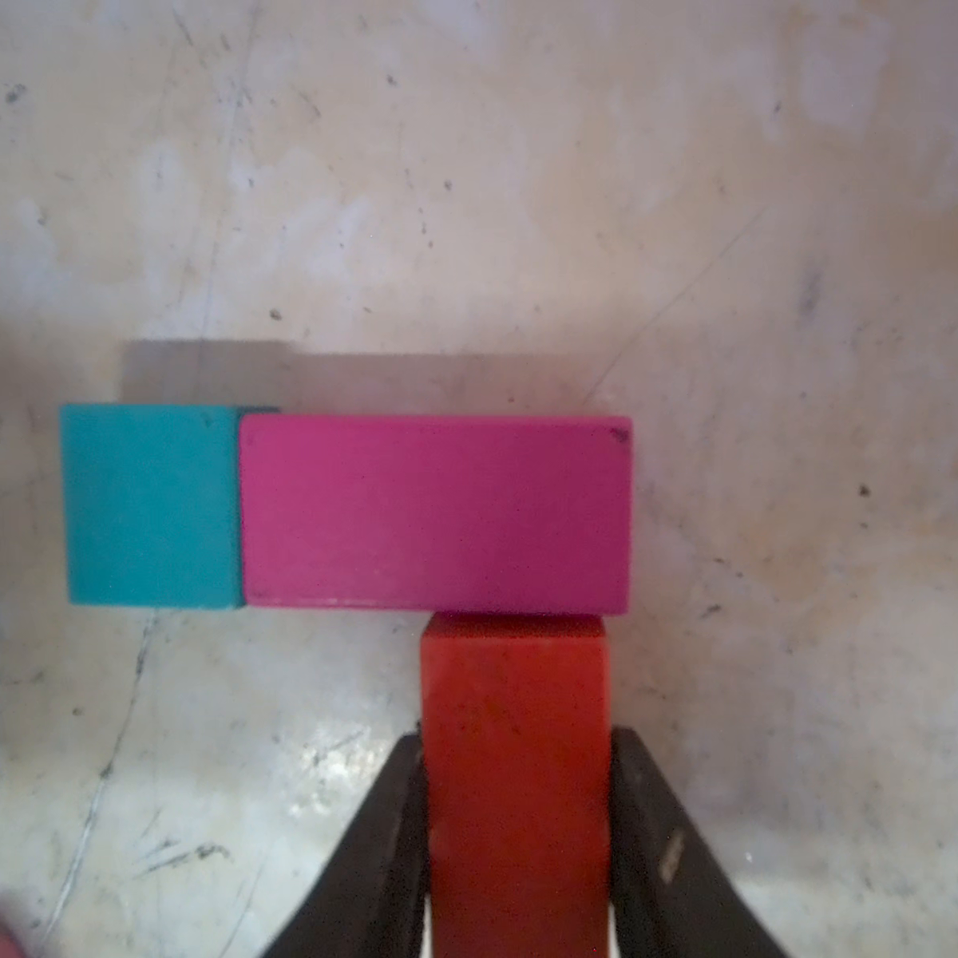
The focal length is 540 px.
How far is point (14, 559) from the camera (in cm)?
10.2
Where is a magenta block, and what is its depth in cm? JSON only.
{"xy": [436, 513], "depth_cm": 8.2}
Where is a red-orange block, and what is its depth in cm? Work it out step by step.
Pixel: (516, 663)
Opposite edges: (427, 785), (609, 785)
Apparent size = 609 − 427 = 182 px
Actual size ≈ 2.8 cm
Depth = focal length × actual size ÷ apparent size = 540 × 2.8 ÷ 182 = 8.3 cm
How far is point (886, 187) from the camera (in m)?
0.089
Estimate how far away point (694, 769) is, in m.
0.098
